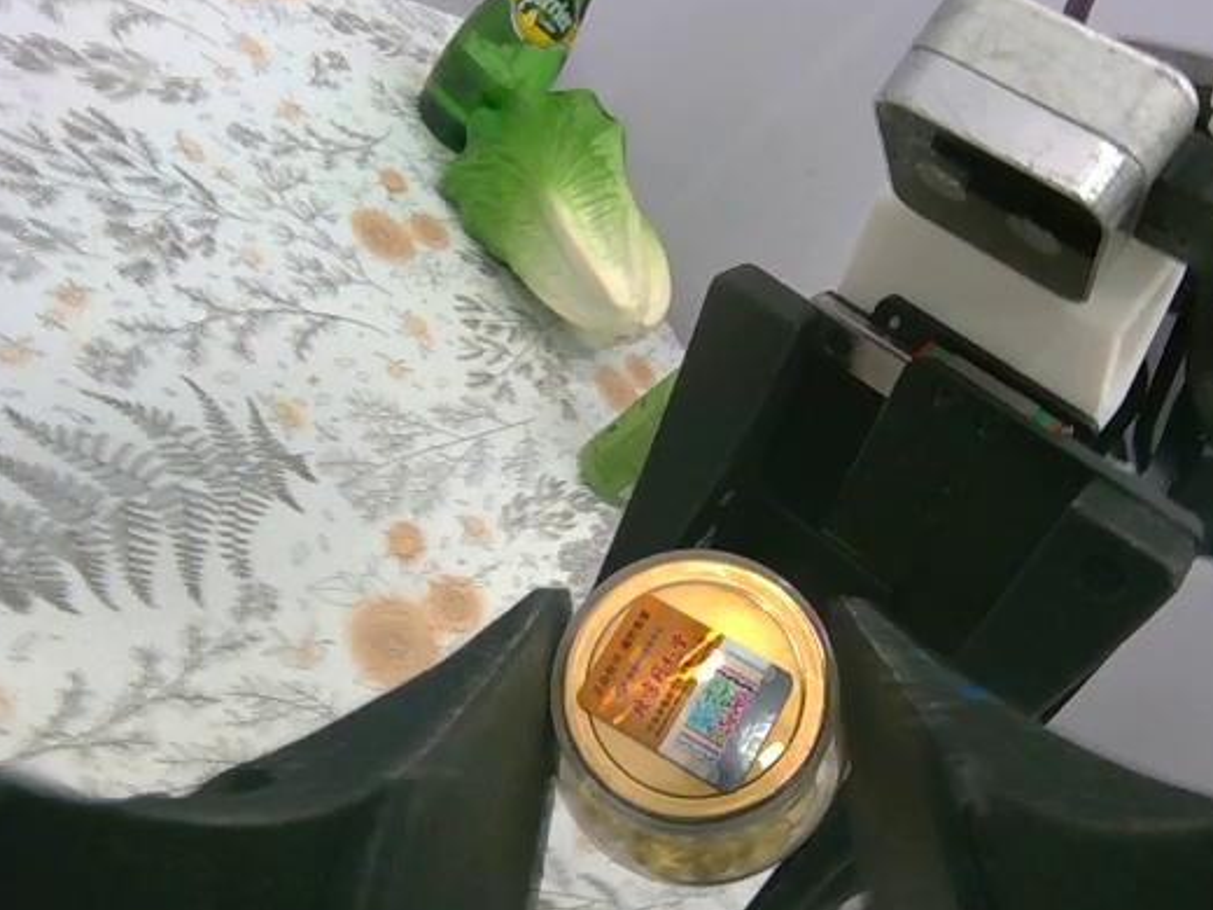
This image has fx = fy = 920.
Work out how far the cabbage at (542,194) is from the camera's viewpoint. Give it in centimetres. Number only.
56.5

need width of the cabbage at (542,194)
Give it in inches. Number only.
3.9

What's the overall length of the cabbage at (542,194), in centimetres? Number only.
17.0

